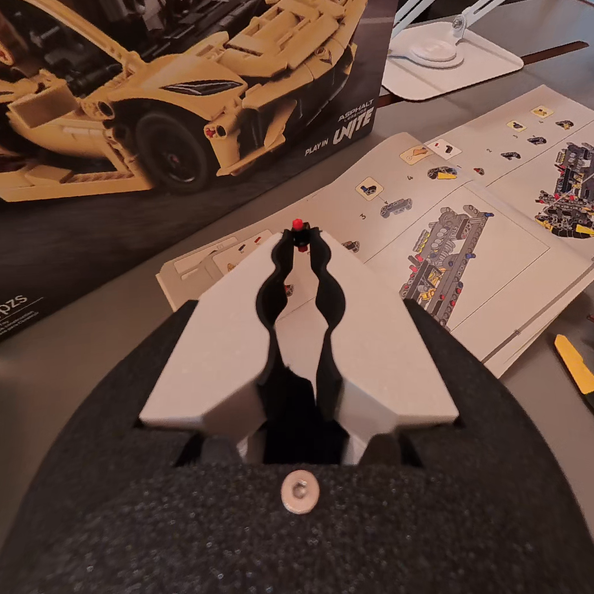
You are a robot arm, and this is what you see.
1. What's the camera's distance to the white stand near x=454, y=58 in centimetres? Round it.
Roughly 40 centimetres
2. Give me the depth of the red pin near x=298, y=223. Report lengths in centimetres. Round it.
Roughly 14 centimetres
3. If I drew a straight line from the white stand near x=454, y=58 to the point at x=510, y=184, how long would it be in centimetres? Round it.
Roughly 25 centimetres
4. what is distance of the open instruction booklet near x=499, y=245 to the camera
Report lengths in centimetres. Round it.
Roughly 23 centimetres
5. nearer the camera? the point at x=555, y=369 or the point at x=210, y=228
The point at x=555, y=369
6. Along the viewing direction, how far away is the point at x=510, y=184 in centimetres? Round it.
Roughly 29 centimetres
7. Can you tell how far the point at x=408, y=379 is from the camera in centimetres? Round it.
Roughly 7 centimetres
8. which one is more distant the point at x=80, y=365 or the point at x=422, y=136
The point at x=422, y=136
